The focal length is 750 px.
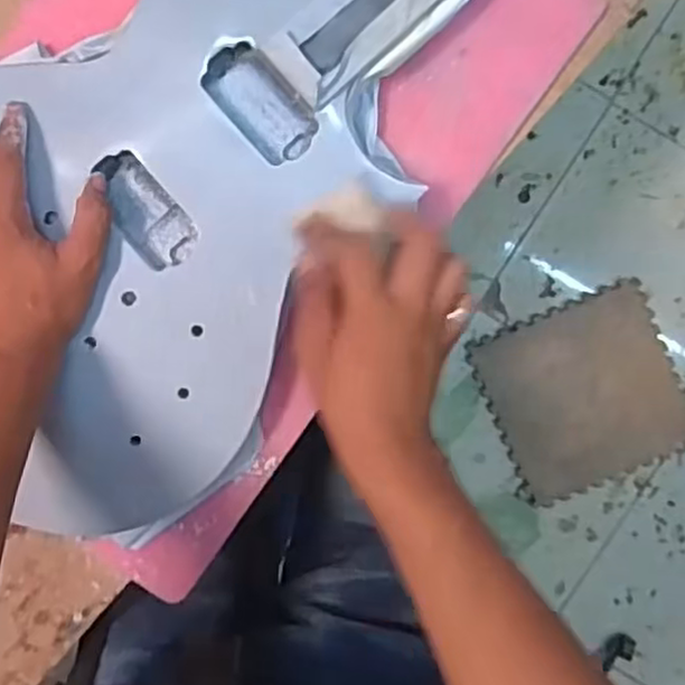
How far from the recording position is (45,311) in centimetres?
43.4

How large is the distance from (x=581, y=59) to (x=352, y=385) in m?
0.286

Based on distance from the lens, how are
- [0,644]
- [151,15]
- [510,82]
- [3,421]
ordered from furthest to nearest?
1. [0,644]
2. [510,82]
3. [151,15]
4. [3,421]

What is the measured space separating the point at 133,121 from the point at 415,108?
0.197 metres

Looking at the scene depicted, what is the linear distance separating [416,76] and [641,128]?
86.1cm

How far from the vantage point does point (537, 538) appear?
4.508 feet

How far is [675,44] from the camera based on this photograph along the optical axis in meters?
1.225

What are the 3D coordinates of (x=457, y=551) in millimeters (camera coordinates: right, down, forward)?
(53, 101, 425)

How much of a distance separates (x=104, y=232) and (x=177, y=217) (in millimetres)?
55

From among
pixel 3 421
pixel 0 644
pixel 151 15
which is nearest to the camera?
pixel 3 421

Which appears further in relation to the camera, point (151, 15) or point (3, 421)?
point (151, 15)

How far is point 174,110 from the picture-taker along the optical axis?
45.3 centimetres

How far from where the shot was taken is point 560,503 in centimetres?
137.2

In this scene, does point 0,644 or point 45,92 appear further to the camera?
point 0,644

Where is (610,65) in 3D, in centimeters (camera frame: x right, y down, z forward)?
(42.3, -45.8, 121.9)

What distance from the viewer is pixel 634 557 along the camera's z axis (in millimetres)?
1419

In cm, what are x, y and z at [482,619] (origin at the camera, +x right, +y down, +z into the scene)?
(6.3, 13.0, 41.4)

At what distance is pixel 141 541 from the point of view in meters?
0.559

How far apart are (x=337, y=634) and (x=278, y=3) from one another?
1.387ft

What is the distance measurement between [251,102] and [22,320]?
0.663ft

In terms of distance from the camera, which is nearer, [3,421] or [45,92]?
[3,421]

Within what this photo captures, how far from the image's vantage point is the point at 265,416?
21.78 inches

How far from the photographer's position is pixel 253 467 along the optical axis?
1.845 feet
